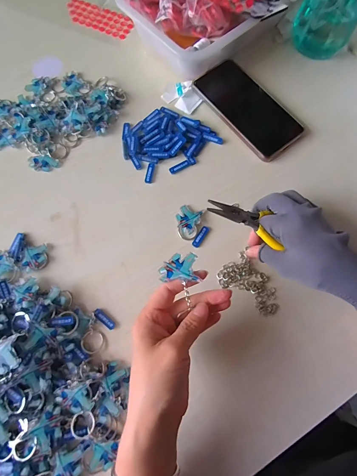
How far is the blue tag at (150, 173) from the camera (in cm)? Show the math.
Edge pixels: (152, 163), (148, 183)
Real span parallel to the image plane: about 2.9 cm
Apparent span = sqrt((152 - 148)^2 + (183 - 163)^2) = 20 px
Focal length: about 270 px
Depth = focal length * real span / apparent span = 270 * 2.9 / 20 = 39.1 cm
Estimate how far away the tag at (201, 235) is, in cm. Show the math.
Edge pixels: (207, 226), (194, 247)
Real span parallel to the image plane: about 3.1 cm
Apparent span = sqrt((207 - 194)^2 + (247 - 226)^2) = 25 px
Depth = focal length * real span / apparent span = 270 * 3.1 / 25 = 33.5 cm
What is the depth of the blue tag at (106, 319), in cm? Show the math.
Edge pixels: (94, 310), (115, 328)
Real span parallel to the image plane: about 3.2 cm
Apparent span = sqrt((115 - 94)^2 + (328 - 310)^2) = 28 px
Depth = focal length * real span / apparent span = 270 * 3.2 / 28 = 30.9 cm
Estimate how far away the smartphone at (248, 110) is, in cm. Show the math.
Edge pixels: (209, 69), (287, 147)
Real span parallel to the image plane: about 15.9 cm
Apparent span = sqrt((287 - 209)^2 + (147 - 69)^2) = 110 px
Depth = focal length * real span / apparent span = 270 * 15.9 / 110 = 39.0 cm
